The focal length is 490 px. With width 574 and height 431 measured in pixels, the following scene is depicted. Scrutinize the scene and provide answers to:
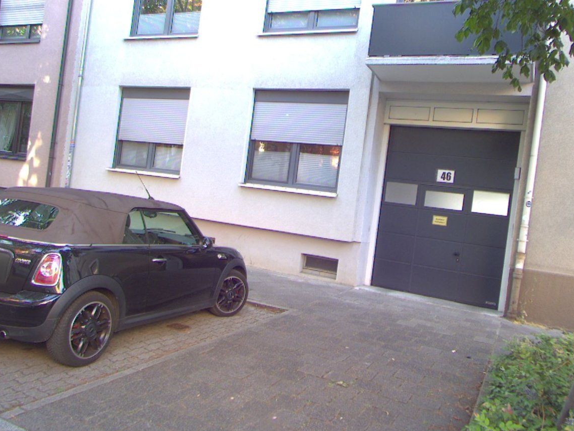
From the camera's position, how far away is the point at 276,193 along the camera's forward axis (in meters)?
9.78

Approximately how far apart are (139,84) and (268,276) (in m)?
5.45

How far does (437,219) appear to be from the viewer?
8.99 metres

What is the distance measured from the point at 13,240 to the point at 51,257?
38cm

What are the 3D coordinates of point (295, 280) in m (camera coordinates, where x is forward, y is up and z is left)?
(9.32, -1.19, -0.17)

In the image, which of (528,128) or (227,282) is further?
(528,128)

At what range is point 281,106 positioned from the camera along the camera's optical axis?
9967mm

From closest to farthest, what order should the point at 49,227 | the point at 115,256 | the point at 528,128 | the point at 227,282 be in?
the point at 49,227
the point at 115,256
the point at 227,282
the point at 528,128

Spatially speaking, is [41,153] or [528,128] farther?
[41,153]

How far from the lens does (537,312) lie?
299 inches

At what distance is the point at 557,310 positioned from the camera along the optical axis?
24.5 feet

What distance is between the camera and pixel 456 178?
8930mm

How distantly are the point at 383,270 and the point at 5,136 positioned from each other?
11687mm

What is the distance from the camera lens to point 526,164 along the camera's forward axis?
783 centimetres

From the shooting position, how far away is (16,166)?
44.1 ft

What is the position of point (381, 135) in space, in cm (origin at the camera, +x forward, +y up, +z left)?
(936, 147, -181)

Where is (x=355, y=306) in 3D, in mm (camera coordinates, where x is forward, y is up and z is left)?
(7626, -1352, -1076)

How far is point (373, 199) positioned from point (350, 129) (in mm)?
1351

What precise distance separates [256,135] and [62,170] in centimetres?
553

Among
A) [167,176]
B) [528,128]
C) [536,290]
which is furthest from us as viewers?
[167,176]

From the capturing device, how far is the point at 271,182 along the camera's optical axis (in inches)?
394

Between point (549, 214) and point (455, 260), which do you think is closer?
point (549, 214)

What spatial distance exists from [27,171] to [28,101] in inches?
73.6
